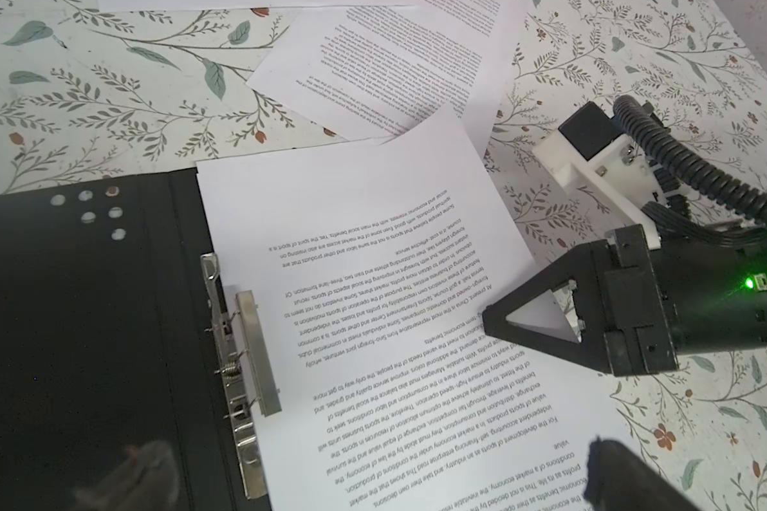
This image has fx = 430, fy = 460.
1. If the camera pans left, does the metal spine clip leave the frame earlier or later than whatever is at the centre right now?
later
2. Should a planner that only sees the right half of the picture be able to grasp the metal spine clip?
no
